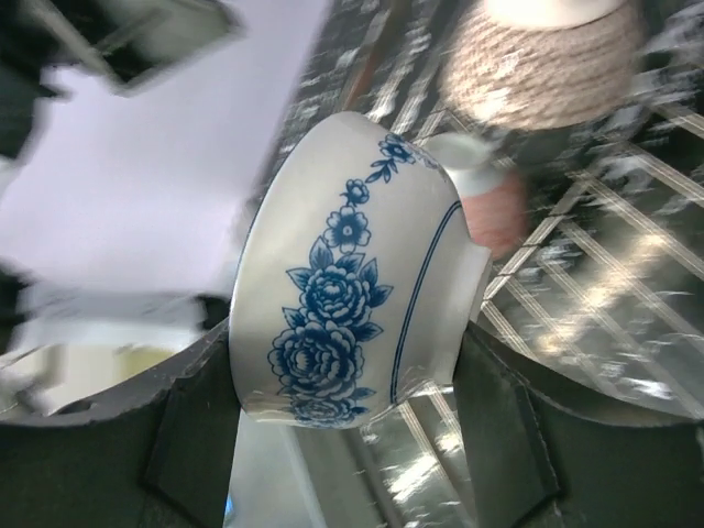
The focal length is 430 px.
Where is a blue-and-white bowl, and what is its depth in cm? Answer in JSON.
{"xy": [363, 274], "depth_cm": 11.0}
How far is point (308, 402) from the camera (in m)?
0.12
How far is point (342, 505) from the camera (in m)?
0.53
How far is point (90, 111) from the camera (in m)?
0.64
